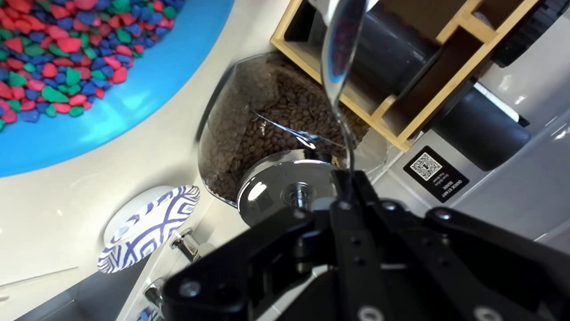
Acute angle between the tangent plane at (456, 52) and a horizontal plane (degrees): 64
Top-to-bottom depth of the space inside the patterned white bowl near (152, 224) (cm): 3.0
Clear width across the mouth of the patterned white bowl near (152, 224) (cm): 13.7
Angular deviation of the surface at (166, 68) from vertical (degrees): 22
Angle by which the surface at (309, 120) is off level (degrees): 77
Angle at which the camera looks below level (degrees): 11
